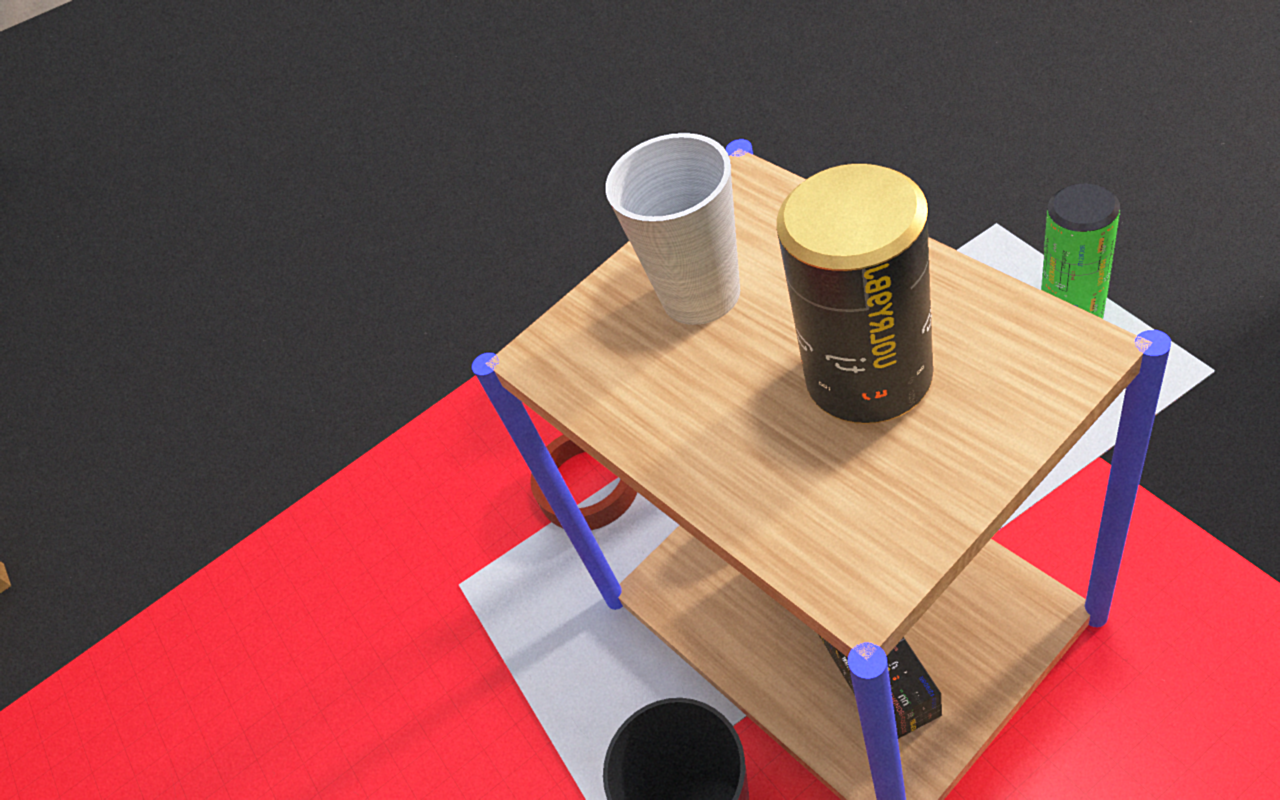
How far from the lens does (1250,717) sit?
0.713 m

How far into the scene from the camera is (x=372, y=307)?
6.932ft

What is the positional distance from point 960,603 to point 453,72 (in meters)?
2.110

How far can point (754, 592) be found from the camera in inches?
32.88

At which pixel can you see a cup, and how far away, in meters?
(687,239), 0.554 meters

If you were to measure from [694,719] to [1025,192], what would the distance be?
1463 millimetres

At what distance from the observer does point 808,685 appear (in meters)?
0.780

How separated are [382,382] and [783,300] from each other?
1477 mm

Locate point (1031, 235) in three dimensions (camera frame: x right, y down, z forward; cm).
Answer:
(66.8, -28.1, 182.4)

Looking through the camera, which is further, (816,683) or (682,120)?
(682,120)

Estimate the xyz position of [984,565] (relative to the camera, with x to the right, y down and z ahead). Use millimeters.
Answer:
(259, 125, 804)

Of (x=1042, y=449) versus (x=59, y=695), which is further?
(x=59, y=695)

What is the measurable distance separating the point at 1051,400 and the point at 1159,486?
110.1 cm

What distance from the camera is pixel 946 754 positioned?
728 millimetres

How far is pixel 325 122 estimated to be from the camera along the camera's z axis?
8.384 ft

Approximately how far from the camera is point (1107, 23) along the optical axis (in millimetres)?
2105

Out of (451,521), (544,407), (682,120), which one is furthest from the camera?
(682,120)

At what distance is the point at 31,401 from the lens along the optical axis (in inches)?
86.09
